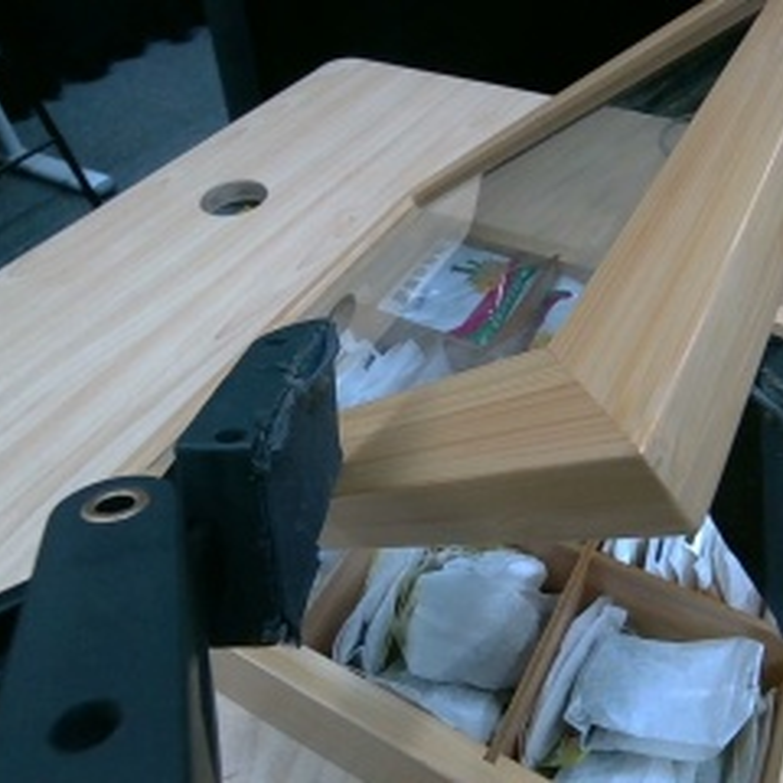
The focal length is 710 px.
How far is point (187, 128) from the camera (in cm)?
203.0
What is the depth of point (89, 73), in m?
2.278
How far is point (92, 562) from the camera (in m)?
0.064
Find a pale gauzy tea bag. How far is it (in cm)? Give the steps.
Position in the image: (667, 693)
Edge pixels: (573, 695), (758, 701)
Size in the image = √((758 − 573)² + (701 − 695)²) = 185 px
Physical size ≈ 5.3 cm
Depth = focal length × physical size / size in the image = 710 × 5.3 / 185 = 20.3 cm
